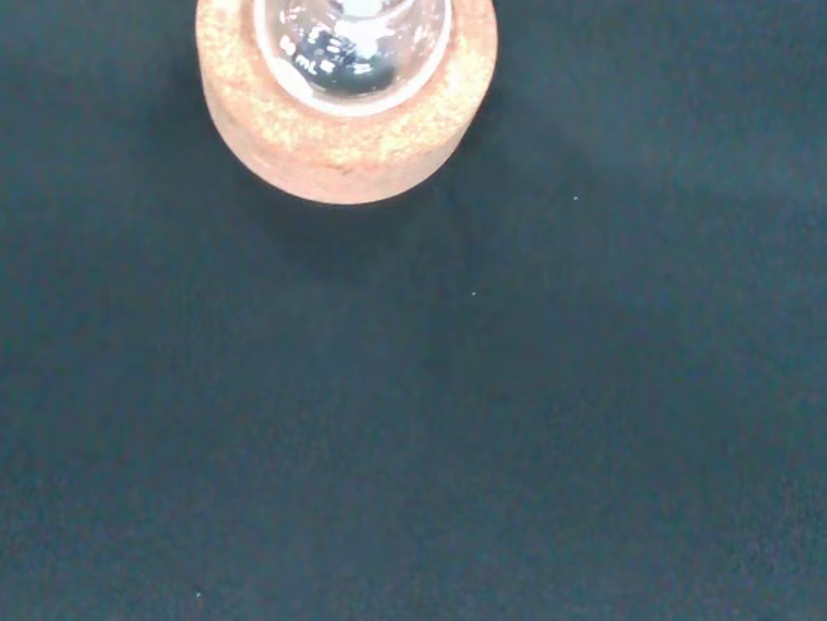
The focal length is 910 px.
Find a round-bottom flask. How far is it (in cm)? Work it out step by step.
Pixel: (354, 5)
Edge pixels: (254, 10), (450, 10)
Size in the image = 450 - 254 = 196 px
True size ≈ 4.9 cm
Distance from the camera = focal length * true size / size in the image = 910 * 4.9 / 196 = 22.8 cm
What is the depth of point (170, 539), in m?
0.228
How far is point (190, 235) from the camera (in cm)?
24.8
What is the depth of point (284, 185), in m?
0.249
